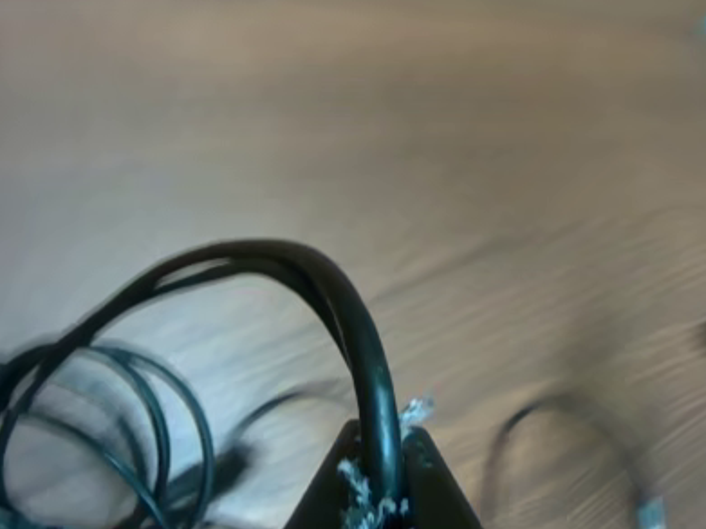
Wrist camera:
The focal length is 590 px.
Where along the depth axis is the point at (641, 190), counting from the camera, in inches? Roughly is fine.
23 in
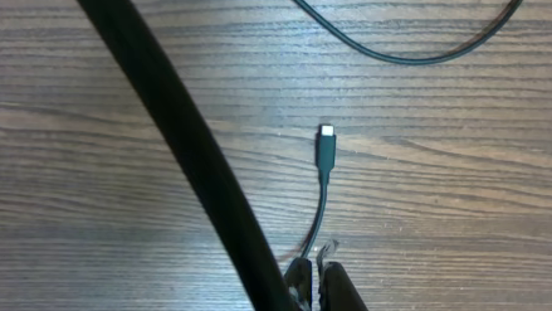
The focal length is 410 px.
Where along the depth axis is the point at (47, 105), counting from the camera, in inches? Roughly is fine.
10 in
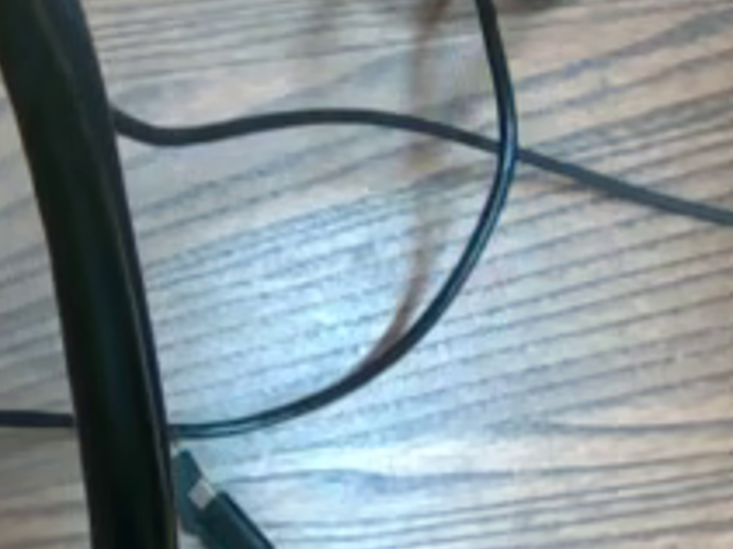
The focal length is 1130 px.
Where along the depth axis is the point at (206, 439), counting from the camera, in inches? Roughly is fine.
13 in
